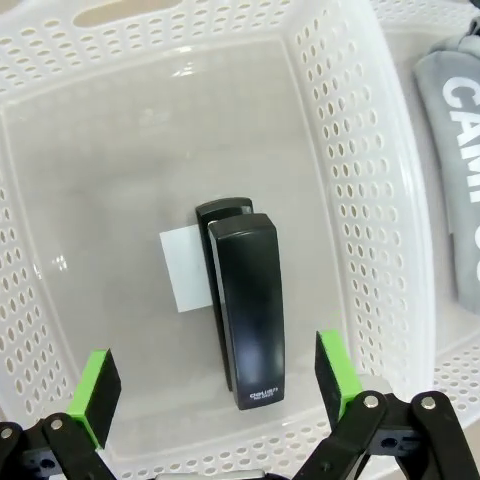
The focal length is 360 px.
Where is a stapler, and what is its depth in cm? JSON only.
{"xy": [240, 301], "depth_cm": 16.3}
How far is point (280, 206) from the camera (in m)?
0.214
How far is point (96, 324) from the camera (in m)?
0.214
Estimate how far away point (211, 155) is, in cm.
20.7
